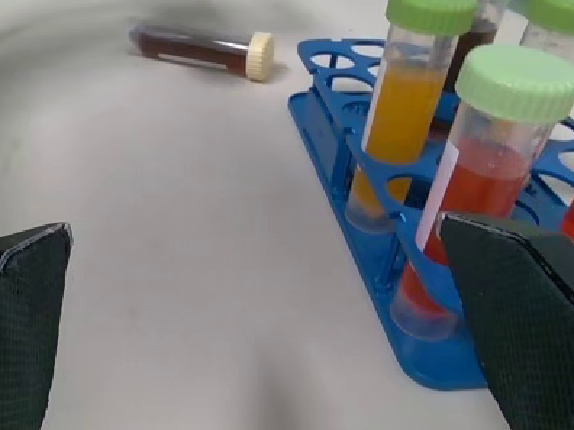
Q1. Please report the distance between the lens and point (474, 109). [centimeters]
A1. around 18.3 cm

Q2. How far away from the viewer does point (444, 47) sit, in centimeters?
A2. around 23.8 cm

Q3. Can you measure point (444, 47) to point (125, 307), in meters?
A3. around 0.168 m

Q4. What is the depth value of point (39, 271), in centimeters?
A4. around 8.3 cm

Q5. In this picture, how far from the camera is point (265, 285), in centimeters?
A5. around 26.0 cm

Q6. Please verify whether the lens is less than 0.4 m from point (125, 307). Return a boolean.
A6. true

